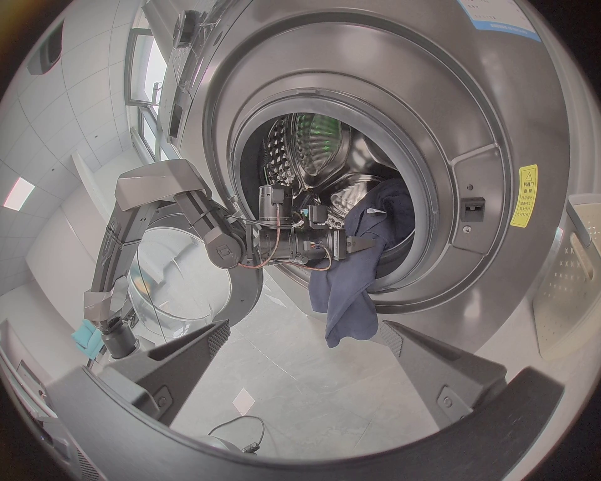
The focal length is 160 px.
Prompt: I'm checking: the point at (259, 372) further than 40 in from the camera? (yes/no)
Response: no

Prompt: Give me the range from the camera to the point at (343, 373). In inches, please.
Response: About 15.8 in.

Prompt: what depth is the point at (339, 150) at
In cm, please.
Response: Around 40.5 cm.

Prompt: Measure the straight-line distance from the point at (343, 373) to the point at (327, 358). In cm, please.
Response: roughly 7.6 cm

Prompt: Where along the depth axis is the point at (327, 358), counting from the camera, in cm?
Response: I'd estimate 46.3 cm.

